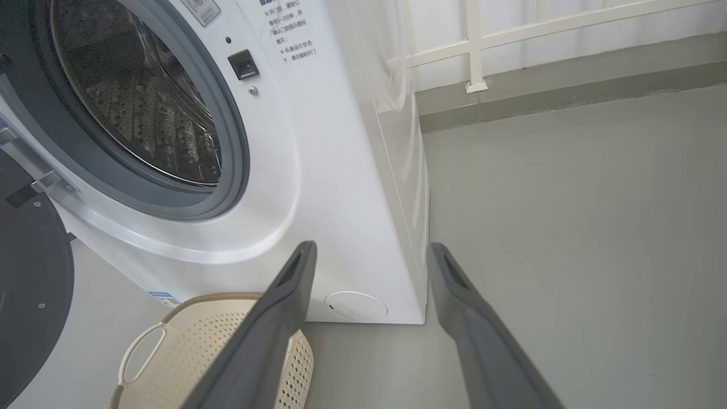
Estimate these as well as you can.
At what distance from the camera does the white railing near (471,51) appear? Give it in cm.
85.1 centimeters
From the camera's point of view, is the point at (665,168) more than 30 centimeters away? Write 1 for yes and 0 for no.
1
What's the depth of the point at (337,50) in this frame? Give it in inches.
8.1 inches
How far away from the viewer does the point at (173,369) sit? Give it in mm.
485 millimeters
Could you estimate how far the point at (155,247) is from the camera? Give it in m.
0.459 meters
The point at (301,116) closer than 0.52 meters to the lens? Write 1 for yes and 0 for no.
1
